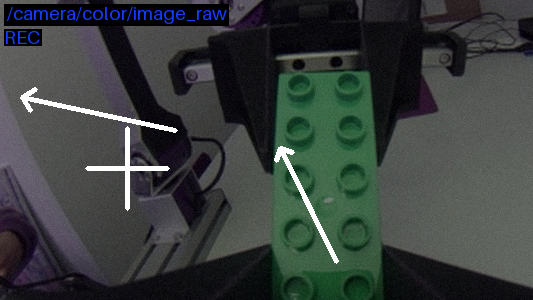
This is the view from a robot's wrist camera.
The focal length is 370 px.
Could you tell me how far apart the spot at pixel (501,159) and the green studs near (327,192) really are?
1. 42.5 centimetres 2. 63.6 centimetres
1
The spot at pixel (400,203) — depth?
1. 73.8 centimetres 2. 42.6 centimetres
2
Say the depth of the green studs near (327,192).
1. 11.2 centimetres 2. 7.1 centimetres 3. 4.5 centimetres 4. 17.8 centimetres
1
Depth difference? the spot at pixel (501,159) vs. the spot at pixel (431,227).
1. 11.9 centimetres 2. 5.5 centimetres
2
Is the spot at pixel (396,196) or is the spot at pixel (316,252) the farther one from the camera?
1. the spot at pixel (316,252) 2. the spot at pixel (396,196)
2
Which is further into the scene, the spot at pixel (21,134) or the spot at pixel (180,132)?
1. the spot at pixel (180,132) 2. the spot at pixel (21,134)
2
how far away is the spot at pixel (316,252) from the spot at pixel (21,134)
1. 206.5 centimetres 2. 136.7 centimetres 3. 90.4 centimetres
2
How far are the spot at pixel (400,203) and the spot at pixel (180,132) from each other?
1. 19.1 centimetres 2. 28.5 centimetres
2
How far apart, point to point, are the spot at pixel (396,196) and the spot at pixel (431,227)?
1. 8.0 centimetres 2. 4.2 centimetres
1
